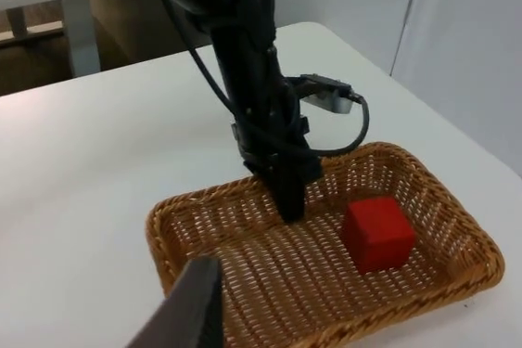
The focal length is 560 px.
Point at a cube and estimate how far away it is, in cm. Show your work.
Pixel: (378, 234)
Edge pixels: (371, 199), (384, 269)
Size in the image = sqrt((384 - 371)^2 + (269 - 199)^2) = 71 px
Physical size: about 7.5 cm
Distance = focal length * physical size / size in the image = 560 * 7.5 / 71 = 59.2 cm
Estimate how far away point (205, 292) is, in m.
0.096
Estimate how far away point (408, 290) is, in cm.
59.7
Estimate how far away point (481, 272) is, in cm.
55.3
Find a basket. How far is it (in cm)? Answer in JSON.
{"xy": [158, 228], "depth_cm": 56.1}
